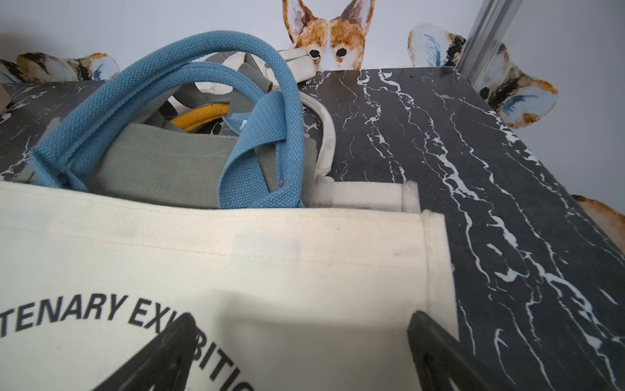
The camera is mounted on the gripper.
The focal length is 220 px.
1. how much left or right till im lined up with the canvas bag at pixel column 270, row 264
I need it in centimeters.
Left 1.8cm
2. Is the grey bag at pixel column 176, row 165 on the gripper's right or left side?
Left
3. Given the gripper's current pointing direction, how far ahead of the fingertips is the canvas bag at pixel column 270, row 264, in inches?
Roughly 1.0in
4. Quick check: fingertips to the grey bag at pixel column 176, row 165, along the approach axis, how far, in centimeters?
Roughly 8.3cm
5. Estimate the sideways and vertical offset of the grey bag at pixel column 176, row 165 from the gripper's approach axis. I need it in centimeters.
Left 9.1cm and up 3.8cm
